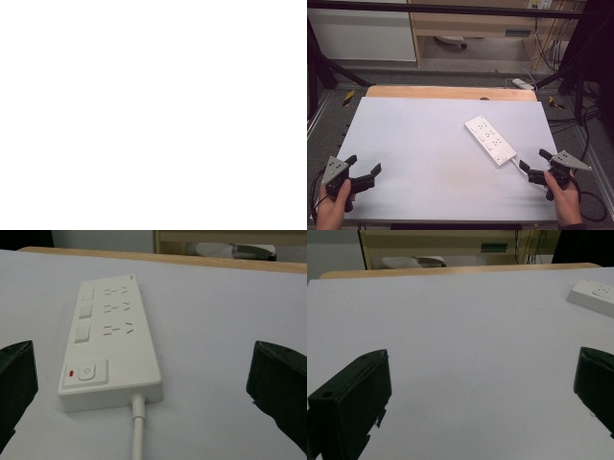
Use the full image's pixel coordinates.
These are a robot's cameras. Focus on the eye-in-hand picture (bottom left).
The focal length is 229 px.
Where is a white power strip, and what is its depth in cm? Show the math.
Position in the image: (110, 347)
Edges: (66, 348), (151, 337)
Apparent size = √((151 - 66)² + (348 - 337)²) = 86 px
Real size ≈ 8.4 cm
Distance from the camera = focal length × real size / apparent size = 229 × 8.4 / 86 = 22.4 cm
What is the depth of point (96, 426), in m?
0.180
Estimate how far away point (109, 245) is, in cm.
169.5
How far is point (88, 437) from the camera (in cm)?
17.3
